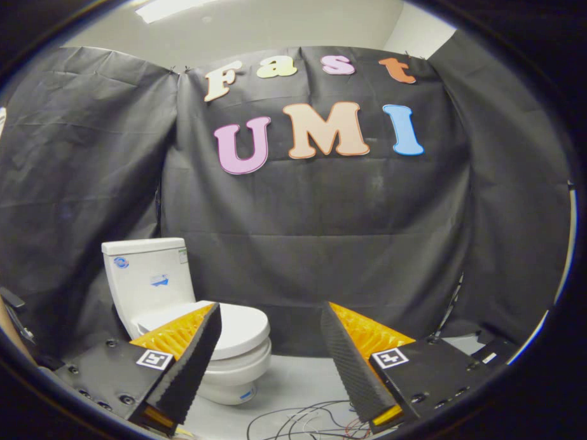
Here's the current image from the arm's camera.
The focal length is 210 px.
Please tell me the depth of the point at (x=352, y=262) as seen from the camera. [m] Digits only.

0.832

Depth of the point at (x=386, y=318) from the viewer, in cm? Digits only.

79.9

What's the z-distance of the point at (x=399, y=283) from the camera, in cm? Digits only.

79.6

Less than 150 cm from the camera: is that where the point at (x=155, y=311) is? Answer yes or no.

yes

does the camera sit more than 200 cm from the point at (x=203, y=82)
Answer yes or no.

no

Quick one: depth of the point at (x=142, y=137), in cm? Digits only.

77.5

